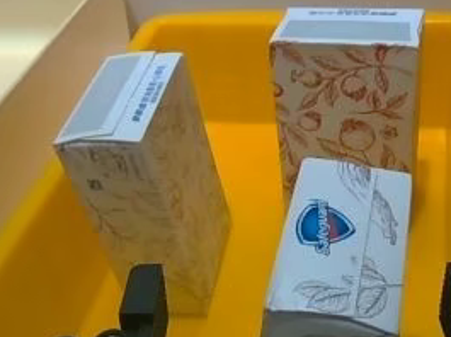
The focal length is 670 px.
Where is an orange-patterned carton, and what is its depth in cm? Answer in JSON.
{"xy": [342, 65], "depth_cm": 27.6}
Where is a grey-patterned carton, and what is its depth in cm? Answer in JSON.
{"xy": [332, 320], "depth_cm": 16.5}
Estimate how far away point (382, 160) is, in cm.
29.9
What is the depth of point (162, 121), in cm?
25.5
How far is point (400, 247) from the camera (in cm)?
18.5
